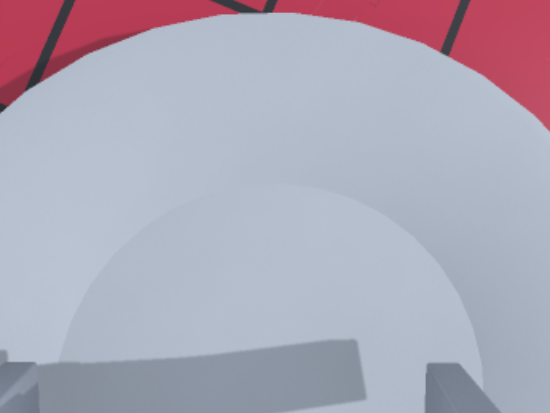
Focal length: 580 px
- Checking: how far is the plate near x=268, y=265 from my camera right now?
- 15.4 cm.
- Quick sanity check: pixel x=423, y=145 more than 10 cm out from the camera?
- Yes.
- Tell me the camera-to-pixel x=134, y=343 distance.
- About 15.2 cm.
